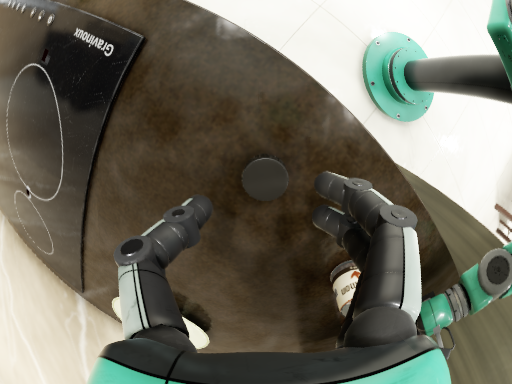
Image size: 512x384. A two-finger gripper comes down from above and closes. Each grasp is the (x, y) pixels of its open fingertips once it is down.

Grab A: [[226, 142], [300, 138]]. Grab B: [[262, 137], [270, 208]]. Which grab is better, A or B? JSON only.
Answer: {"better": "B", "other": "misses"}

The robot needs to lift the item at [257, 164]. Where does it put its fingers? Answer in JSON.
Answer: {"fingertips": [[229, 176], [299, 174]]}

